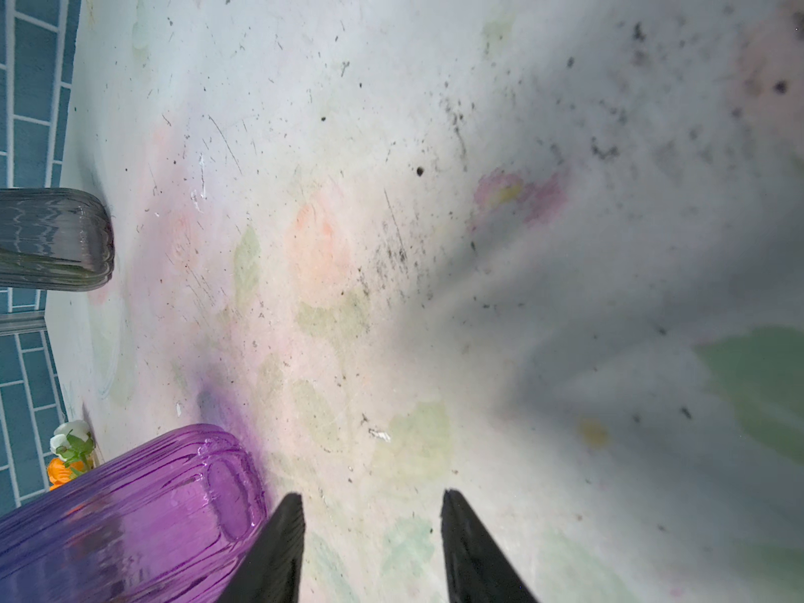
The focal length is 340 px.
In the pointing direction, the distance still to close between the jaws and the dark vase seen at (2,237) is 25.7 cm.
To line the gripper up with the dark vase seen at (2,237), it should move 35.0 cm to the left and 0.2 cm up.
